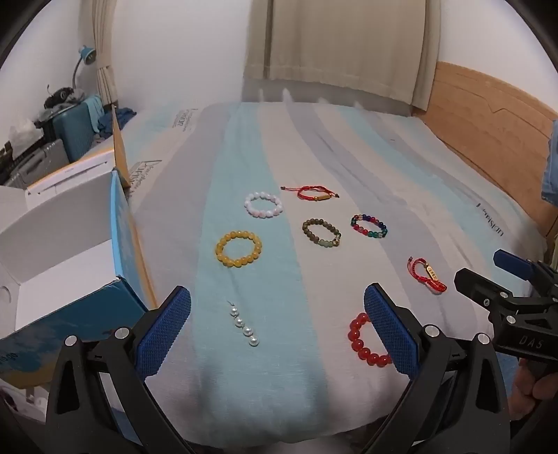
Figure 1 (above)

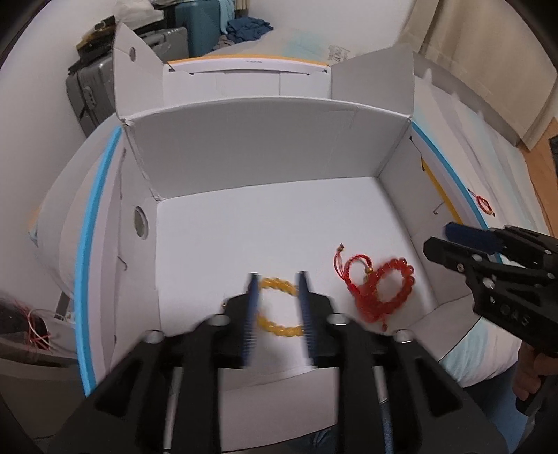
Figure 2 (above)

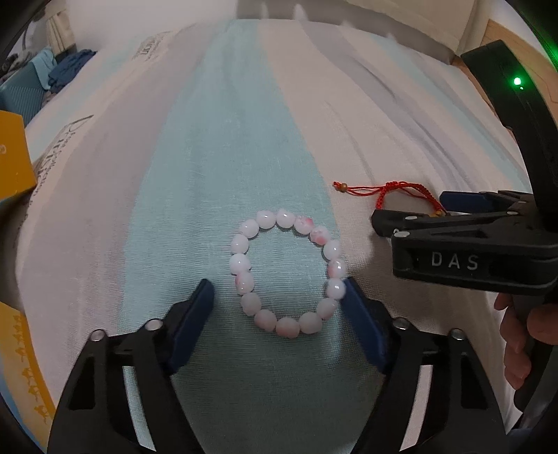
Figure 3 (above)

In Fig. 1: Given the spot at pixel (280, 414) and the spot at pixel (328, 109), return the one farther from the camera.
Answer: spot at pixel (328, 109)
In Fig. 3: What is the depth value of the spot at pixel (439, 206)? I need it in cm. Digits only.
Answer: 15.1
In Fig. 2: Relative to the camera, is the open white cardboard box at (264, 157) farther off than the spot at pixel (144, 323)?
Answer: yep
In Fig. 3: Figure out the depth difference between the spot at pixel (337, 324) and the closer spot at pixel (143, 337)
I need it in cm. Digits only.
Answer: 4.3
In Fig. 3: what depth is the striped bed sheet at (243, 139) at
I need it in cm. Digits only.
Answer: 17.9
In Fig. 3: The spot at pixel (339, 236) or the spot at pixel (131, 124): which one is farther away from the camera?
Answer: spot at pixel (131, 124)
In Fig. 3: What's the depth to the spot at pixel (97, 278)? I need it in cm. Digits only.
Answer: 10.3
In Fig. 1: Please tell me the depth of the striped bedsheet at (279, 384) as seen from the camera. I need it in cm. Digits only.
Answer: 17.7
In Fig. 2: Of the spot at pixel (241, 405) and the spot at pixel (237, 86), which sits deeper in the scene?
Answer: spot at pixel (237, 86)
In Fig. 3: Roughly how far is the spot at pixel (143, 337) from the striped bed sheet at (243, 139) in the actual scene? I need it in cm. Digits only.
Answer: 17.0
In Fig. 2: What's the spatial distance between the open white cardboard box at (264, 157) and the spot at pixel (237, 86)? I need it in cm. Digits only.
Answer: 22.3
